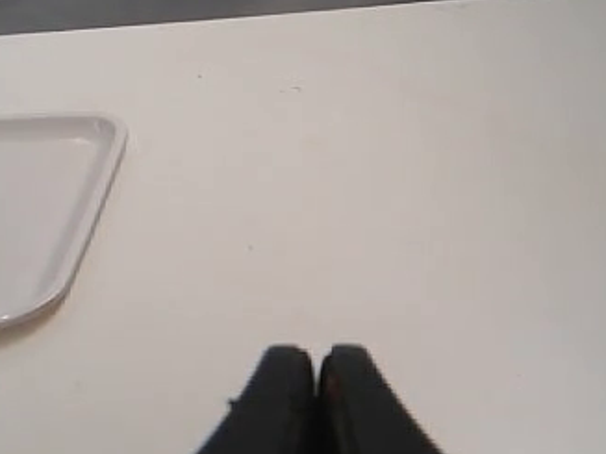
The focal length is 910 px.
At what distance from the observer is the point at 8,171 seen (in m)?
0.559

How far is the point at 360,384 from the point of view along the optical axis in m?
0.105

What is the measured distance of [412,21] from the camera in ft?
2.362

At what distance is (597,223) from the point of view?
1.584ft

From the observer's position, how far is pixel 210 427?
0.381m

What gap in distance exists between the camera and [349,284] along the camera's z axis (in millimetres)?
453

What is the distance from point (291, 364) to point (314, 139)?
0.465m

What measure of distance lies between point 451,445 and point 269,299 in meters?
0.121

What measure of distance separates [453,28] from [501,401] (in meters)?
0.391

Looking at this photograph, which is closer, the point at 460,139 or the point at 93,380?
the point at 93,380

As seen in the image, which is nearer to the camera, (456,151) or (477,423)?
(477,423)

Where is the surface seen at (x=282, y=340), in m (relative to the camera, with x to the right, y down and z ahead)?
(-0.009, 0.052, 0.422)

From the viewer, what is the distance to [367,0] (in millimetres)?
1362

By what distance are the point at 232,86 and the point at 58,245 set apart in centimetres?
20.3

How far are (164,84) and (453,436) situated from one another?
0.373 meters

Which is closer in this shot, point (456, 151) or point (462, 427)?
point (462, 427)

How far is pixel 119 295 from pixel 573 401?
0.720 feet

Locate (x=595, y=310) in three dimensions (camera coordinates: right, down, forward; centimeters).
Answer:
(13.6, 3.9, 42.6)

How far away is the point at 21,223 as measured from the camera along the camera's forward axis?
0.513m

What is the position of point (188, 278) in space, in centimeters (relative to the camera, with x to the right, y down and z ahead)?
(-5.8, 2.6, 46.3)

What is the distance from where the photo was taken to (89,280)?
46.6 centimetres
